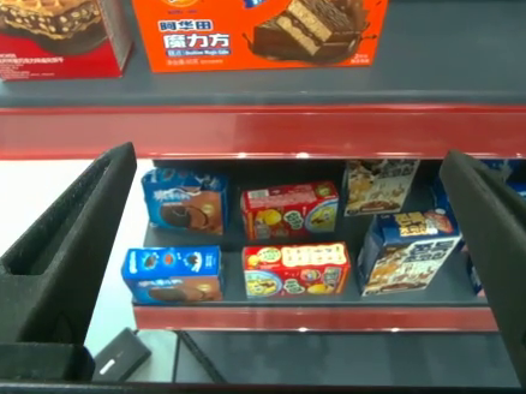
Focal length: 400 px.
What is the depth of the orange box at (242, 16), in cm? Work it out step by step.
Real size ≈ 16.4 cm
Opposite edges: (137, 16), (383, 16)
Size in pixels = 383 − 137 = 246 px
Distance from the camera = focal length × real size ÷ size in pixels = 400 × 16.4 ÷ 246 = 26.7 cm
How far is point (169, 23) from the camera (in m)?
0.266
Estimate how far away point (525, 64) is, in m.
0.303
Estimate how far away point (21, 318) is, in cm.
7.1
